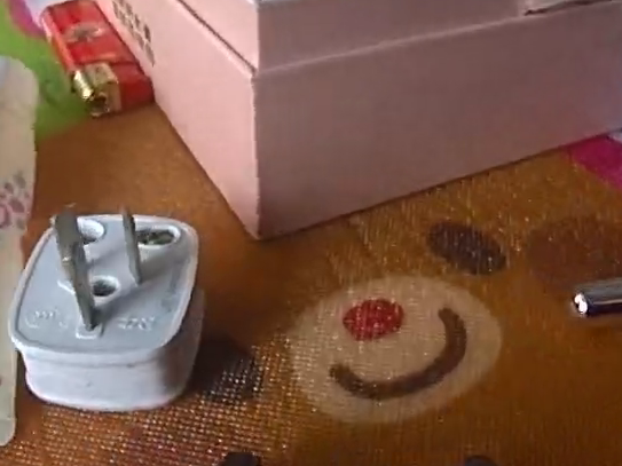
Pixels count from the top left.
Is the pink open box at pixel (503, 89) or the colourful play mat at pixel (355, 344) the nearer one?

The colourful play mat

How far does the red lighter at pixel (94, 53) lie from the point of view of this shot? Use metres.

Around 0.290m

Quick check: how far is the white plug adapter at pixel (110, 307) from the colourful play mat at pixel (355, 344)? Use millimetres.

Around 61mm

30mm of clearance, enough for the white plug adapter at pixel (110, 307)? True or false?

False

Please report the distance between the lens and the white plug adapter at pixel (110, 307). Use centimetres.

Around 17.7cm

